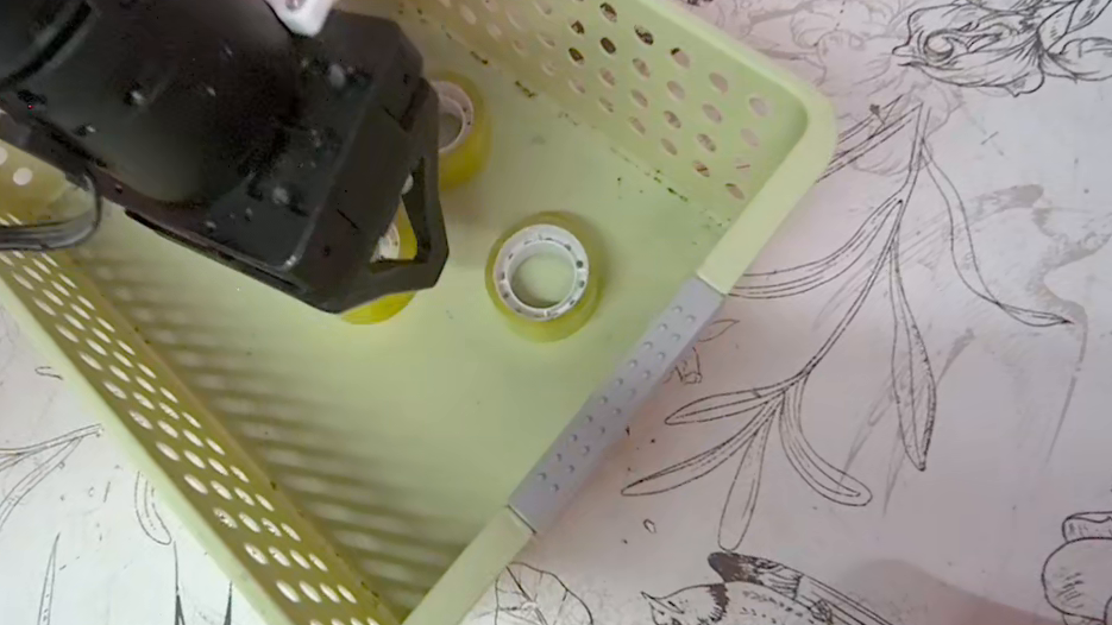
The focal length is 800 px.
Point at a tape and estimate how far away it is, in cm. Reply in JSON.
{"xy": [540, 260], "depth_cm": 31.8}
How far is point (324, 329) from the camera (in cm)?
33.5
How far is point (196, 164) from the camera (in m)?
0.197
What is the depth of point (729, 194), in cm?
29.6
